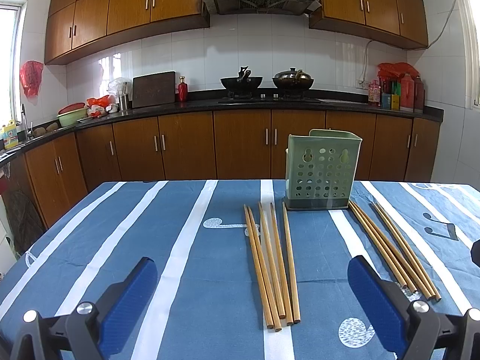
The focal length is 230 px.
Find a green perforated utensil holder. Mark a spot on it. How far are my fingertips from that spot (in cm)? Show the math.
Where the fingertips would meet: at (253, 255), depth ~ 13.1 cm
Green perforated utensil holder: at (322, 160), depth ~ 39.4 cm
Ahead = object depth - fingertip depth = 39.4 - 13.1 = 26.3 cm
Right of the fingertips ~ 12.2 cm
Down from the fingertips ~ -9.9 cm
Total distance = sqrt(ahead**2 + right**2 + down**2) = sqrt(26.3**2 + 12.2**2 + (-9.9)**2) = 30.6 cm
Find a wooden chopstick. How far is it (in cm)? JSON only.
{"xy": [286, 224], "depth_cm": 38.7}
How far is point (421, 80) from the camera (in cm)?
161.5
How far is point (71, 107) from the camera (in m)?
1.543
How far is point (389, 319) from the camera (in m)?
0.066
